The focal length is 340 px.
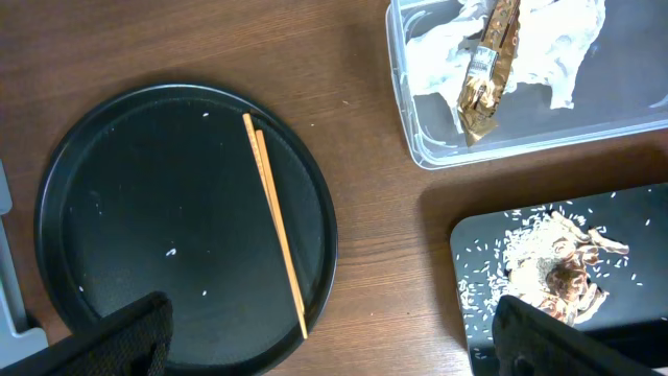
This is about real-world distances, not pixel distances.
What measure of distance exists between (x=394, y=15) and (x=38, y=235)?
19.29 inches

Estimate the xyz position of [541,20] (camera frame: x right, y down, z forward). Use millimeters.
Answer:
(210, -167, 335)

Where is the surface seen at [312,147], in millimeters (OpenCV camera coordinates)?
(-21, -45, 393)

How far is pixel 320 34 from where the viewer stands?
385 millimetres

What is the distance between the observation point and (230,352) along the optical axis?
0.413m

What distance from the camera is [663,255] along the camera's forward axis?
1.199ft

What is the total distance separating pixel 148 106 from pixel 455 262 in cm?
40.1

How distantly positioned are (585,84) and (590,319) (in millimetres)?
260

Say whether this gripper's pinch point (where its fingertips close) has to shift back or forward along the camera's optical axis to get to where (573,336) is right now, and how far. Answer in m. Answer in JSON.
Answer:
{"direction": "back", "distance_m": 0.027}

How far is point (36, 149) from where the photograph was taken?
421mm

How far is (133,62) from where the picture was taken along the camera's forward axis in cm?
40.5

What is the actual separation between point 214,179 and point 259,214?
6.8 centimetres

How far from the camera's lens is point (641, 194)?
14.30 inches

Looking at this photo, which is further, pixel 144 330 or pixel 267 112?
pixel 267 112

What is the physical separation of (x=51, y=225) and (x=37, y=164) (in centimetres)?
8.0

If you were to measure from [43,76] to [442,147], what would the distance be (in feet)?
1.608

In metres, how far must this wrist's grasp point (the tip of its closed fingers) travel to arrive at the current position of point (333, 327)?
0.336

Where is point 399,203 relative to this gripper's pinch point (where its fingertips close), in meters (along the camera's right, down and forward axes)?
(0.078, -0.016, 0.293)

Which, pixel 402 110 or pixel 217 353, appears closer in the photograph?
pixel 402 110

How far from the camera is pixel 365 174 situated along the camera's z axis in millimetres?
389

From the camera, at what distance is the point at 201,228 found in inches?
15.95

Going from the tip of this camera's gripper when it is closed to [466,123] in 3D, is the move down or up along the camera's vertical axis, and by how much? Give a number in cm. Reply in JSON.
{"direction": "up", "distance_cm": 9.8}

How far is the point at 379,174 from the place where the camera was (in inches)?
15.29

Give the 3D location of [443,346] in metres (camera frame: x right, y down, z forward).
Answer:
(0.131, 0.186, 0.394)

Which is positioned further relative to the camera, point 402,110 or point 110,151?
point 110,151
